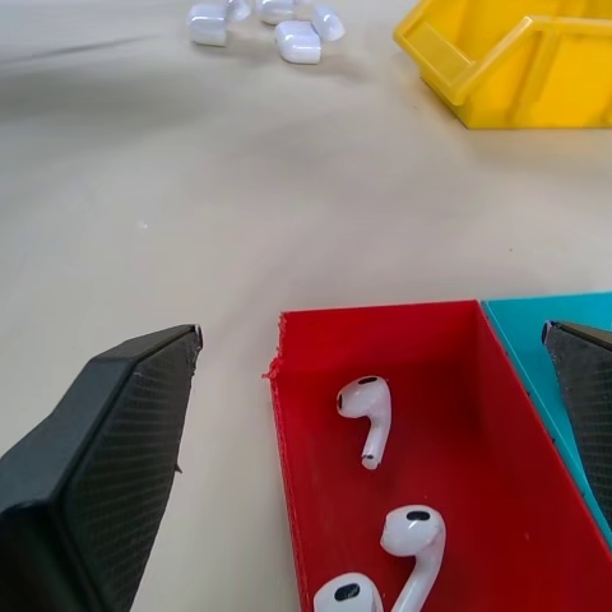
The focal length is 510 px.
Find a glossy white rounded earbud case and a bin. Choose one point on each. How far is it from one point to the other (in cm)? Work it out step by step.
Glossy white rounded earbud case: pixel (365, 398), depth ≈ 18.6 cm
Bin: pixel (509, 63), depth ≈ 34.0 cm
Difference across the image ≈ 22.4 cm
Depth difference = 34.0 − 18.6 = 15.4 cm
Straight-line distance = √(difference across the image² + depth difference²) = √(22.4² + 15.4²) = 27.2 cm
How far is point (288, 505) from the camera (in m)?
0.164
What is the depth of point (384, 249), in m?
0.269
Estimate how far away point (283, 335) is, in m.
0.181
